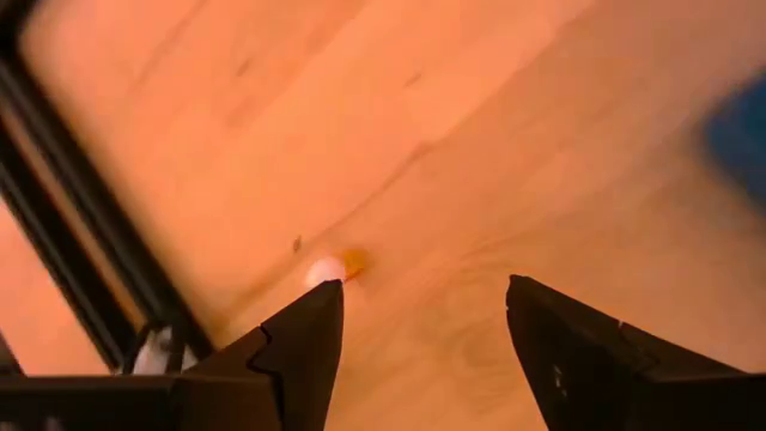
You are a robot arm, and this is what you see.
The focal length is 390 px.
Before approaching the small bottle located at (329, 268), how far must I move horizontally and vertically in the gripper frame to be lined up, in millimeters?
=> Left 46 mm, then down 56 mm.
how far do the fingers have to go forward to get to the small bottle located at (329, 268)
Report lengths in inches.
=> Approx. 4.7 in.
